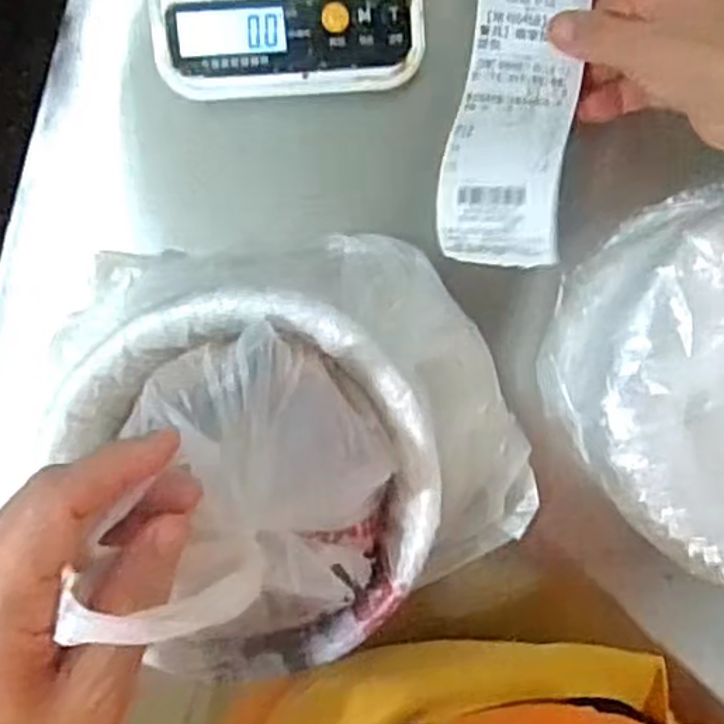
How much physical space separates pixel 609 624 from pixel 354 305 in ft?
0.746

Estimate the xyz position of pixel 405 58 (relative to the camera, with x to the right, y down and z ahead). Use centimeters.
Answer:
(2.2, -15.3, 43.8)

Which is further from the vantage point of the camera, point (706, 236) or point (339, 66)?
point (339, 66)

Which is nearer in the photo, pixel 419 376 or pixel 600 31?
pixel 600 31

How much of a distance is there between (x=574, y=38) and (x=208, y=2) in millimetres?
180

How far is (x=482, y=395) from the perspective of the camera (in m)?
0.455

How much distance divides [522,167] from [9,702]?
28.3cm

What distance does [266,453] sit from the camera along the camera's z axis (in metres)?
0.358

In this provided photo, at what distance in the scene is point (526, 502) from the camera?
0.468 m

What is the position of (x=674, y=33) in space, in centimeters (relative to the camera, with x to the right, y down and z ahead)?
(13.1, -13.8, 35.8)

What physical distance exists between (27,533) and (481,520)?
0.844ft

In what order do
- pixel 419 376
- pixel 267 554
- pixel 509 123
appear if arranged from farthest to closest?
pixel 419 376, pixel 509 123, pixel 267 554

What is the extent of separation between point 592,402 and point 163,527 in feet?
0.626

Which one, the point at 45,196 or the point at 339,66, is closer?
the point at 339,66

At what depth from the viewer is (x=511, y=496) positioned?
0.464 metres

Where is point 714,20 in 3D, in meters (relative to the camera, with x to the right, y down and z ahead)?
(0.145, -0.140, 0.348)

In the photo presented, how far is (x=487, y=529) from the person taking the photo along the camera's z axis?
1.518 feet

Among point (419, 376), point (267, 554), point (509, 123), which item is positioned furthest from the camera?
point (419, 376)

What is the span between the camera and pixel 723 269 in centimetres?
36.6

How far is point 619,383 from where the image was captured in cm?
37.4

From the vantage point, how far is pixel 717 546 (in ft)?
1.269

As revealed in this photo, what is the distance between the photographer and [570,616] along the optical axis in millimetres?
490

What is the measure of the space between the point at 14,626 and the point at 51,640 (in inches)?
0.50
